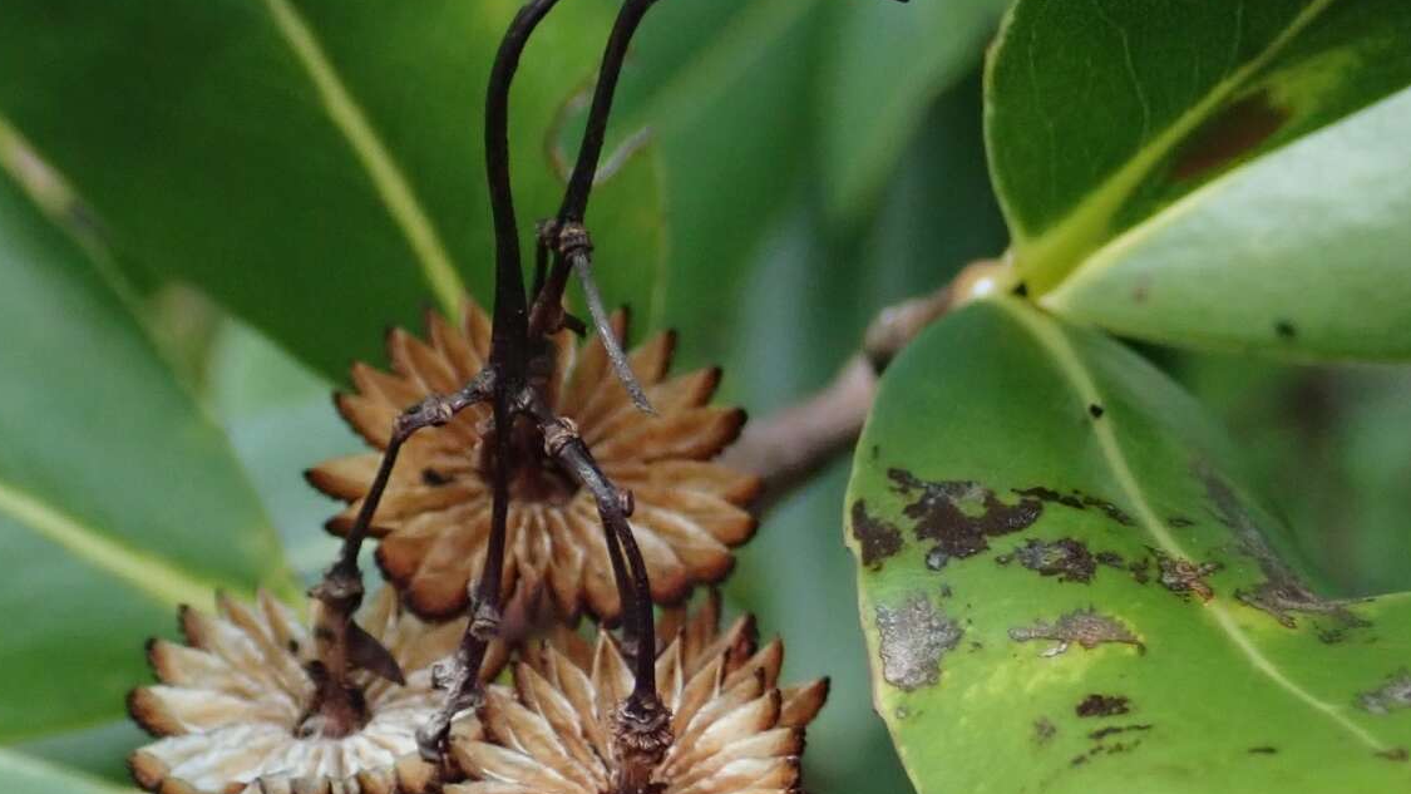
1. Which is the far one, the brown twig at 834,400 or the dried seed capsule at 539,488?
the brown twig
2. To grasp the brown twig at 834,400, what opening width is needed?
0.003 metres
